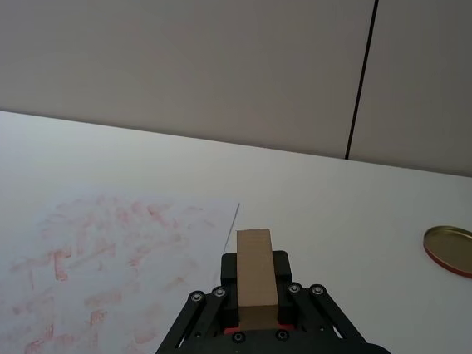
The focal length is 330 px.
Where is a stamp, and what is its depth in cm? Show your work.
Position in the image: (253, 276)
Opposite edges: (237, 280), (276, 278)
Size in pixels = √((276 - 237)² + (280 - 278)²) = 39 px
Actual size ≈ 1.8 cm
Distance from the camera = focal length × actual size / size in pixels = 330 × 1.8 / 39 = 15.2 cm
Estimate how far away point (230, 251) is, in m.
0.32
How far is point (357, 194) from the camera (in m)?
0.41
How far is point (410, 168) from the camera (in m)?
0.46
